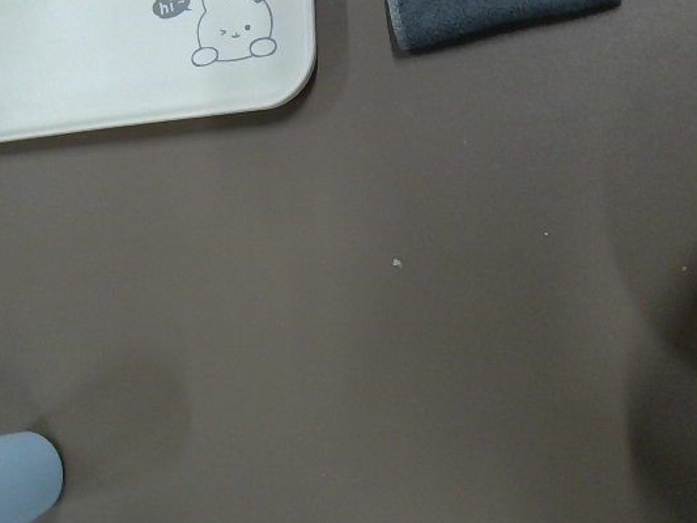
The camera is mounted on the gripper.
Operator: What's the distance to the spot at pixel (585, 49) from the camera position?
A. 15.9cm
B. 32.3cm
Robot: B. 32.3cm
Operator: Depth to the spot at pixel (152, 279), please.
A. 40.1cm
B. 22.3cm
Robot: A. 40.1cm
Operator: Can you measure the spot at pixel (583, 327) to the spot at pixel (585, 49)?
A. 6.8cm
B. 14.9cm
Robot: B. 14.9cm
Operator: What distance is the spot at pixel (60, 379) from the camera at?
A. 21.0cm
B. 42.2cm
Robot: B. 42.2cm
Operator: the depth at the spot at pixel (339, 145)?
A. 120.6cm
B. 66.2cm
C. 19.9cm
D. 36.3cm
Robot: D. 36.3cm
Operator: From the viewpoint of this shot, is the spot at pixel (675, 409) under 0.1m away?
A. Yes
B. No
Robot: B. No
